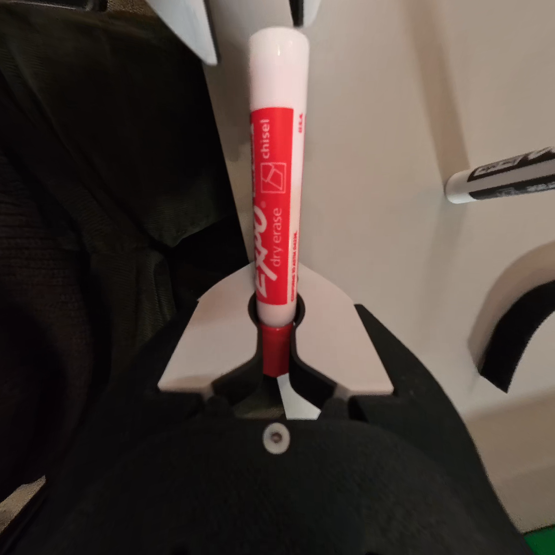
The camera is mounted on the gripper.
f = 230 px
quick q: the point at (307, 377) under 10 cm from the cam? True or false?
True.
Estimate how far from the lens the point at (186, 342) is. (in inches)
3.0 in.
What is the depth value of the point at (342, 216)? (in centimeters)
14.7 cm.
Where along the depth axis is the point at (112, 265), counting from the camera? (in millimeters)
204 mm.
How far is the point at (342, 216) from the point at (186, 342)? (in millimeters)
116 mm.
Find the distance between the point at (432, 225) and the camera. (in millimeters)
149 mm.
